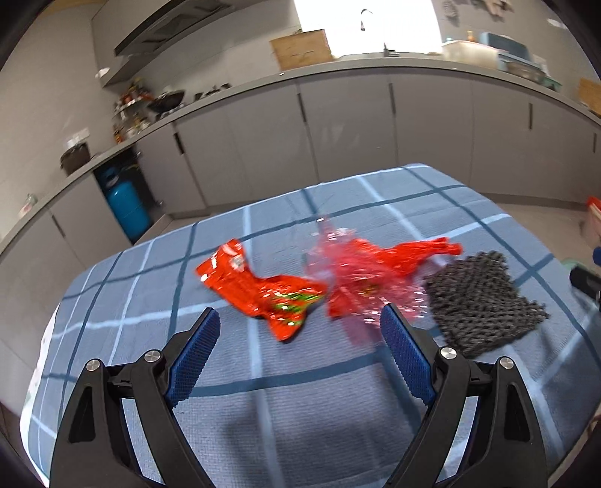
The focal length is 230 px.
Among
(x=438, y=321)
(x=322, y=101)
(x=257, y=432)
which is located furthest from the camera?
(x=322, y=101)

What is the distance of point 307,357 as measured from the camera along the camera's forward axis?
17.8cm

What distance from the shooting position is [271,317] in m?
0.21

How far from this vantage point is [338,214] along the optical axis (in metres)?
0.33

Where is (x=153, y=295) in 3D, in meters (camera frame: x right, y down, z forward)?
(-0.206, 0.070, 0.280)

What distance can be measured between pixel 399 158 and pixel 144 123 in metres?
1.90

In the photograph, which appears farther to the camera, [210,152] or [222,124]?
[210,152]

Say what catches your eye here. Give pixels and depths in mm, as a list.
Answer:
- blue checked tablecloth (263, 405): 148 mm
- red snack wrapper (263, 293): 218 mm
- blue gas cylinder (126, 205): 1351 mm

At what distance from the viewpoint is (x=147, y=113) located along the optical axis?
1.59 meters

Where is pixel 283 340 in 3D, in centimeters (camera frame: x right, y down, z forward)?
(-1.2, 8.3, 19.5)

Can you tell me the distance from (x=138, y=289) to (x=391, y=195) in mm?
425

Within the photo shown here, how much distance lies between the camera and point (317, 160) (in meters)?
1.15

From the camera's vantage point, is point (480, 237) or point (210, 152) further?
point (210, 152)

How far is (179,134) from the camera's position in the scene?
3.912 ft

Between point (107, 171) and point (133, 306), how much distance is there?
5.353 feet

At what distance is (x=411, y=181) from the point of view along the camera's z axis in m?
0.36

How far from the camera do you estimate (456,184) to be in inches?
13.17

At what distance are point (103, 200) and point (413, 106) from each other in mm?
1844
